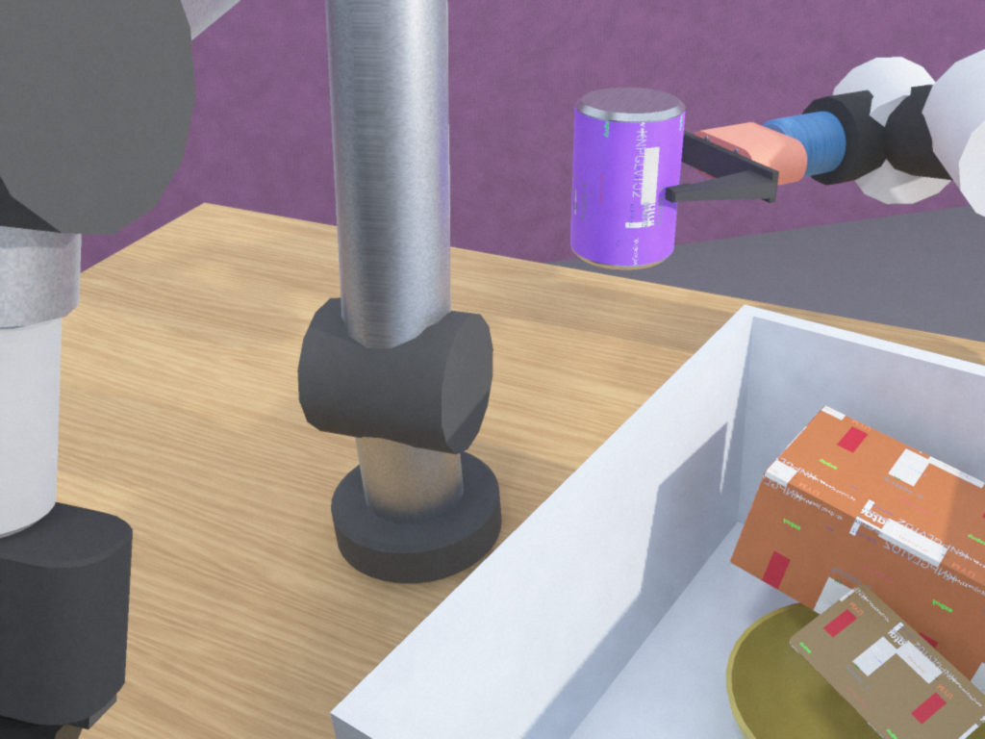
Measured in 3D, the distance from the can at pixel (625, 176) to the surface at (319, 9) is 84.3 inches.
Taking depth into account, the surface at (660, 277) and the surface at (946, 581) are 98.0 inches apart.
The picture puts the surface at (281, 290) at a depth of 43.2 inches.
From the camera's viewpoint, the closer of the surface at (660, 277) and the can at pixel (625, 176) is the can at pixel (625, 176).
Checking the surface at (759, 737) against the surface at (354, 474), the one with less depth is the surface at (759, 737).
